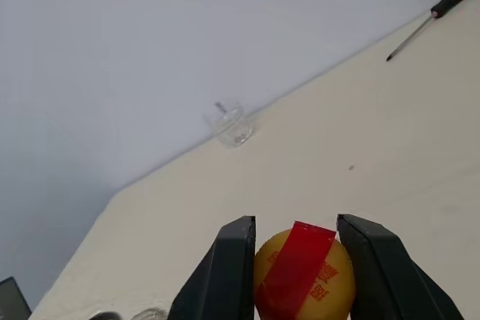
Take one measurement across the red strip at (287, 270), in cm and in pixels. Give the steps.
Actual size ≈ 1.0 cm
Edges: (273, 264), (313, 283)
Size in the image = sqrt((313 - 273)^2 + (283 - 264)^2) = 44 px
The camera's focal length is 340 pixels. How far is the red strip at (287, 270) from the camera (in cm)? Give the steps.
Depth = focal length * actual size / size in the image = 340 * 1.0 / 44 = 7.7 cm
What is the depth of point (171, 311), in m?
0.063
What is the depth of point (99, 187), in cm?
84.6
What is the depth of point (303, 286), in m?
0.076
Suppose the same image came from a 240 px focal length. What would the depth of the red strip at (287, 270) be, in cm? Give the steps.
Depth = focal length * actual size / size in the image = 240 * 1.0 / 44 = 5.5 cm
